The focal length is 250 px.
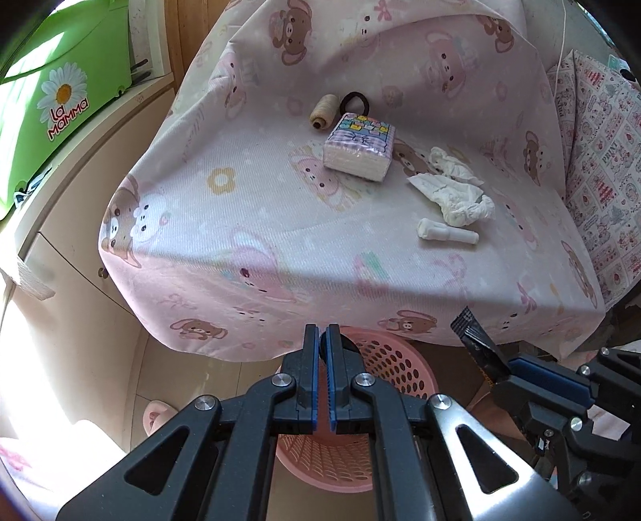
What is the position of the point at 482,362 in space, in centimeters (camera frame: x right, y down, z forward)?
(7.7, 4.5, 9.1)

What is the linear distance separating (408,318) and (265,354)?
1.038ft

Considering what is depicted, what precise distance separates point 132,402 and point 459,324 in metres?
0.66

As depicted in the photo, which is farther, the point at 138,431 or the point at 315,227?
the point at 138,431

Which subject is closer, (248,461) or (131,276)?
(248,461)

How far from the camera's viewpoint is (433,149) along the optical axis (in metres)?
0.22

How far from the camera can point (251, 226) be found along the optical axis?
156mm

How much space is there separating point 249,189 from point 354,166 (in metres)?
0.08

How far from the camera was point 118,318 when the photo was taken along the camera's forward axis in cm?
36.5

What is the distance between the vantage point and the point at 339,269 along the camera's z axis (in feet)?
0.47

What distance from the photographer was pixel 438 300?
14.5 centimetres

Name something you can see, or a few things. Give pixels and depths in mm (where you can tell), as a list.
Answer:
- green bin (60, 92)
- pink basket (395, 361): 368 mm

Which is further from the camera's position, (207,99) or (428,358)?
(428,358)

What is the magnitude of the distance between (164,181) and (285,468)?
552 millimetres

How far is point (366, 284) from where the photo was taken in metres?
0.14

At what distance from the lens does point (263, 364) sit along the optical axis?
50.7cm

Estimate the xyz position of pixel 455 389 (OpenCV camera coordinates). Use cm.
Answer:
(34.0, 30.5, 49.0)

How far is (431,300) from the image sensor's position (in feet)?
0.48
